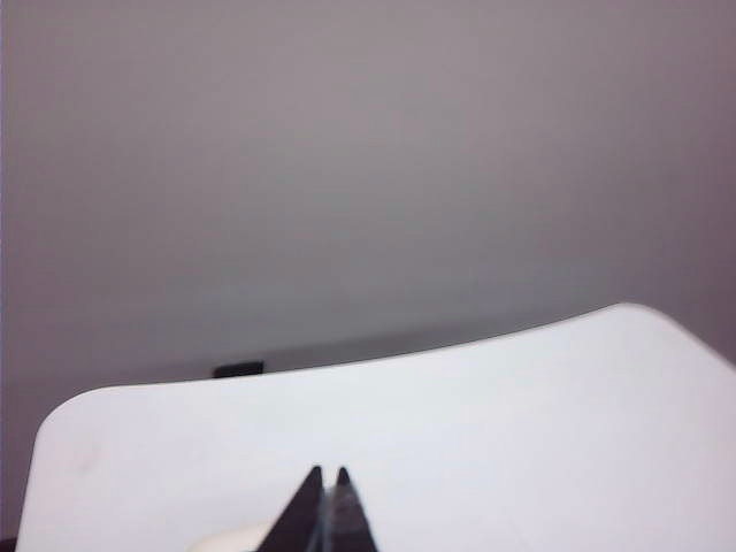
Is it pixel (698, 490) or pixel (550, 259) that's farther from the camera?

pixel (550, 259)

Estimate the camera's range to pixel (312, 317).

roughly 91.4 cm

Depth comparison between pixel (592, 529) and pixel (436, 243): which is farther?

pixel (436, 243)

